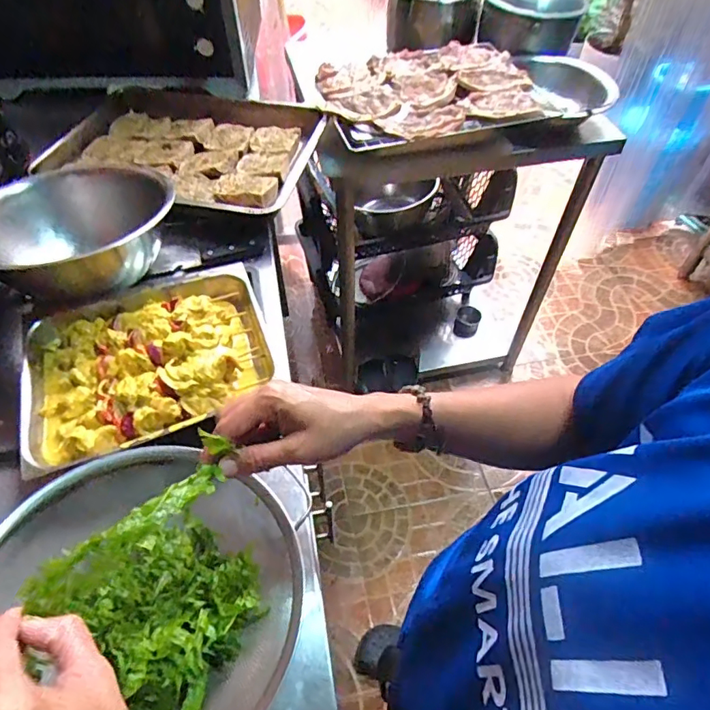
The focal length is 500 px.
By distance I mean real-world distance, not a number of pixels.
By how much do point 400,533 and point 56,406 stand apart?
97.5cm

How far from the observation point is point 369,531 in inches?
51.56

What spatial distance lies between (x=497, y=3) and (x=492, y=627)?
3.656 ft

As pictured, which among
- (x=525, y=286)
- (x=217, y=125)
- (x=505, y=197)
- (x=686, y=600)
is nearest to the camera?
(x=686, y=600)

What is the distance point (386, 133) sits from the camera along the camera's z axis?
819 millimetres

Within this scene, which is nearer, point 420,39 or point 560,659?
point 560,659

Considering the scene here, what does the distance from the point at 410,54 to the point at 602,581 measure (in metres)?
0.979

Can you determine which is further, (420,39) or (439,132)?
(420,39)

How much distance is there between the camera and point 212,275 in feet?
2.156

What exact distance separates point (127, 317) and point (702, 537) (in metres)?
0.601

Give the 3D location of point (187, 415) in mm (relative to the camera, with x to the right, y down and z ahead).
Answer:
(-183, 66, 539)

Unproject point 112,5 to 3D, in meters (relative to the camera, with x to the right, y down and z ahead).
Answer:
(-0.446, -0.641, 0.910)

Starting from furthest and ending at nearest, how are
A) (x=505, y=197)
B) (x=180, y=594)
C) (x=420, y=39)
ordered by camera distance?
(x=505, y=197) > (x=420, y=39) > (x=180, y=594)

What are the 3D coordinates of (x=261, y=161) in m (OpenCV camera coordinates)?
(-0.156, -0.324, 0.833)

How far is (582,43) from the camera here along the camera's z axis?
2.313 m

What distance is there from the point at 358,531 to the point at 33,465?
950 mm

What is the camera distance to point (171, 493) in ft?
1.036

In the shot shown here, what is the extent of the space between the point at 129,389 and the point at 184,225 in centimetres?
33.0

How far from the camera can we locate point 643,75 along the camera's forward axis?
163.2 cm

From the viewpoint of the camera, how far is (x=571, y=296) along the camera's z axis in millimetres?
1803

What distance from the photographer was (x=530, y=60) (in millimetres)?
1016

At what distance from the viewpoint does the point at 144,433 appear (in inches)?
20.72

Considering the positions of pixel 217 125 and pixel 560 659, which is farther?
pixel 217 125
